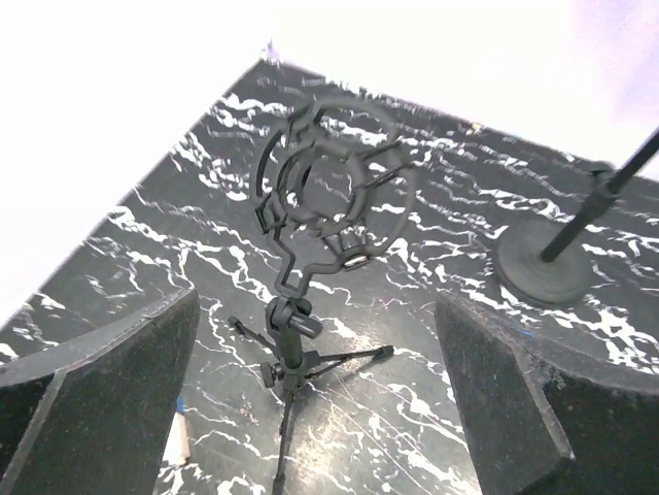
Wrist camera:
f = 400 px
- checking depth order, the surface at (62,108) or the surface at (236,163) nearer the camera?
- The surface at (62,108)
- I want to know how far the surface at (541,38) is from the surface at (62,108). I need it in centimetres.
- 57.3 centimetres
- Tell me how far it is between the surface at (377,129) and the surface at (240,387). I need it in centimetres.
- 41.1 centimetres
- Can you tell how far the surface at (377,129) is from the camera (centimetres)?
- 60.6 centimetres
- So how far away from us is the surface at (295,157) in this picture (centimetres)?
- 22.1 centimetres
- Please report the distance between the lens and the surface at (541,38). I need it in centimetres.
- 50.4 centimetres
- please estimate depth for the surface at (71,200)
I need it in centimetres.
- 47.8 centimetres
